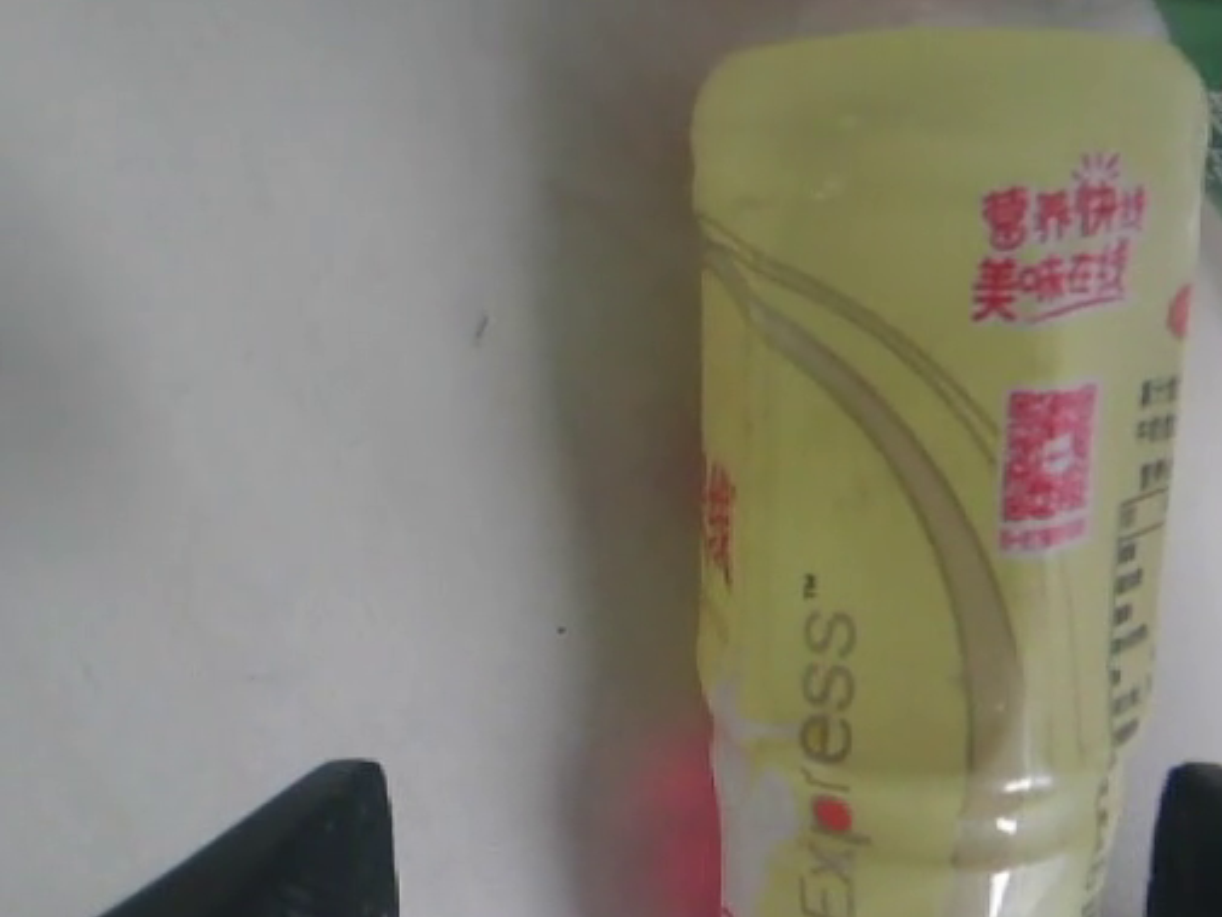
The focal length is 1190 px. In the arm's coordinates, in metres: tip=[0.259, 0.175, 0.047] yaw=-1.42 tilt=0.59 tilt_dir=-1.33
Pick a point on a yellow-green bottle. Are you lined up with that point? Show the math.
Yellow-green bottle: at (944, 591)
Where the gripper would land: (508, 624)
Error right in the image ≈ 0.032 m
Error up in the image ≈ 0.017 m
Image right, in the arm's axes = (cos(yaw), sin(yaw)) = (cos(-1.42), sin(-1.42)) = (0.150, -0.989)
Image up, in the arm's axes = (-sin(yaw), cos(yaw)) = (0.989, 0.150)
Move = error right * image right + error up * image up = 0.032 * (0.150, -0.989) + 0.017 * (0.989, 0.150) = (0.022, -0.029) m
New position = tip + move = (0.259, 0.175) + (0.022, -0.029) = (0.281, 0.146) m
Length of the move = sqrt(0.022^2 + (-0.029)^2) = 0.036 m
Lined up (within 0.02 m)? 0.036 >= 0.02, so no
